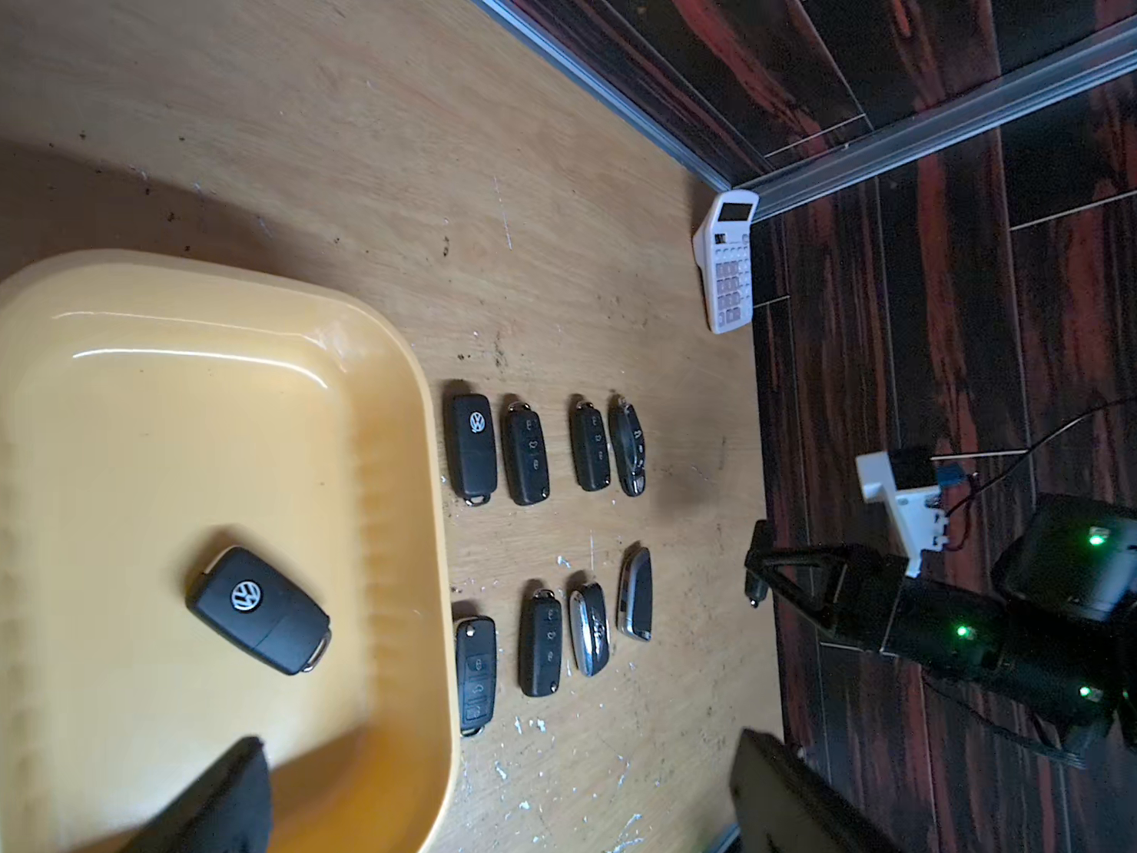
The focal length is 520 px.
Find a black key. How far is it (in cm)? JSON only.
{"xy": [587, 424], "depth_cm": 43.2}
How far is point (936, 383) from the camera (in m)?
0.62
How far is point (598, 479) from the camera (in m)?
0.43
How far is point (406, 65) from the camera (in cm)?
34.4
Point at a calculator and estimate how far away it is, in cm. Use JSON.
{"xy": [720, 241], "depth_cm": 62.0}
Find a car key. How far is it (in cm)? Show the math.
Pixel: (243, 600)
Edges: (206, 569), (320, 657)
Apparent span = √((320 − 206)² + (657 − 569)²) = 144 px
Actual span ≈ 6.8 cm
Distance = focal length × actual span / apparent span = 520 × 6.8 / 144 = 24.6 cm
